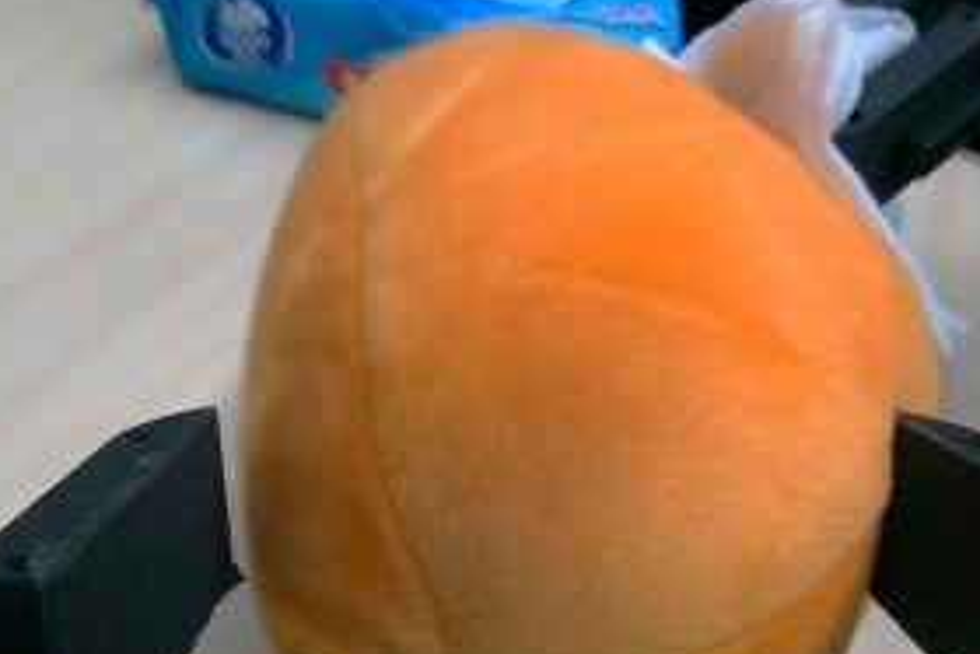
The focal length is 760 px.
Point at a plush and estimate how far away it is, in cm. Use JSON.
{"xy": [593, 340], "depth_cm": 7.0}
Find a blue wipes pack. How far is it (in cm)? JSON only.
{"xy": [278, 36], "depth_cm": 27.6}
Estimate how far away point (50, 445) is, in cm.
18.6
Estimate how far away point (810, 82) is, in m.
0.111
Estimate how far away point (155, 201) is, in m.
0.255
